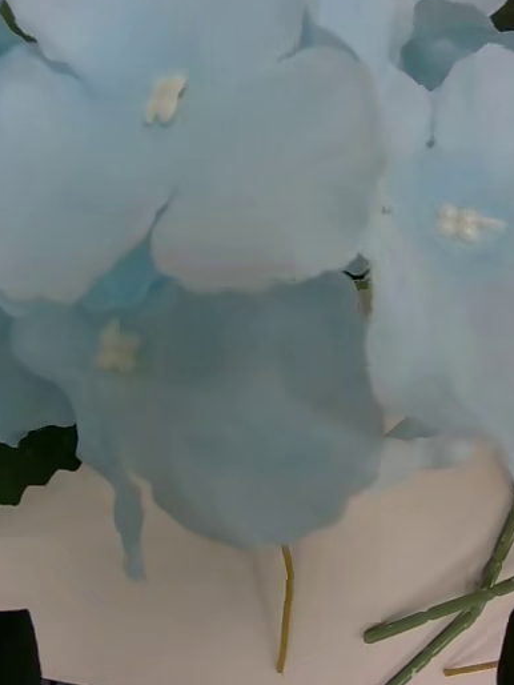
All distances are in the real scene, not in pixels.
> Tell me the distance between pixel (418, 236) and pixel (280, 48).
approx 2.6cm
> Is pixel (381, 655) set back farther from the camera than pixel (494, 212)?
yes
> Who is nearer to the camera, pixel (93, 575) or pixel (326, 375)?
Pixel (326, 375), it seems.
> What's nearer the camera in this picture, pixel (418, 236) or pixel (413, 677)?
Closer: pixel (418, 236)
